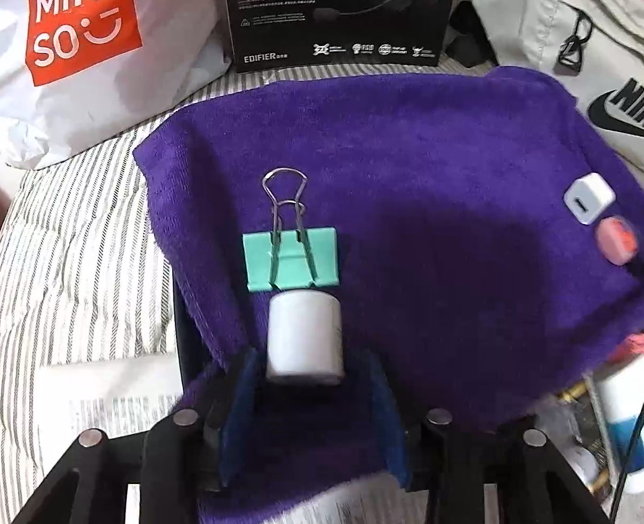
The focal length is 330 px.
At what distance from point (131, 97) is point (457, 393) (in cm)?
28.0

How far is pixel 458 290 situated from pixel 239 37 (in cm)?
26.5

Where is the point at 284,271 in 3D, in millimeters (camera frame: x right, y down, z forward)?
(-17, 4, 146)

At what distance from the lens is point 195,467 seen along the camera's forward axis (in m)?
0.061

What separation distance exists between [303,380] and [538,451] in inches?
3.17

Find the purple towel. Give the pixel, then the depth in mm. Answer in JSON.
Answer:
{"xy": [423, 179], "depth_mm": 190}

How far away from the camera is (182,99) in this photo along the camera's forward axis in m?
0.238

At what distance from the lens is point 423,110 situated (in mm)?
214

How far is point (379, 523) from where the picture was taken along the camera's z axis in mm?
103

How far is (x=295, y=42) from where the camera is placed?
25.0cm

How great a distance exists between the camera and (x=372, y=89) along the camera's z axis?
19.9cm

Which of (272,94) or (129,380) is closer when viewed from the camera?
(129,380)

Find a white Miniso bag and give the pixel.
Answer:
[71,28]

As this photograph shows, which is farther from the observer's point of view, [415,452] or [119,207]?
[119,207]

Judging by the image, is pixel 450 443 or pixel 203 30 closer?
pixel 450 443

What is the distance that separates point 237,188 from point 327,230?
2.67 inches

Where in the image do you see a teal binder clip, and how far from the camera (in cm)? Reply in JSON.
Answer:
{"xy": [290, 258], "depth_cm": 14.5}

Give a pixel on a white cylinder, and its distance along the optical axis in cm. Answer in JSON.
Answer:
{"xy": [305, 340], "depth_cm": 11.3}

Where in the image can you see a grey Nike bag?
[599,60]

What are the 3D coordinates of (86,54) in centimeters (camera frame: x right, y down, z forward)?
(-15.0, -13.6, 13.8)

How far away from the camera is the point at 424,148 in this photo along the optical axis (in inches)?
8.11

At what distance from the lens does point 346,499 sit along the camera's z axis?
10.9 cm
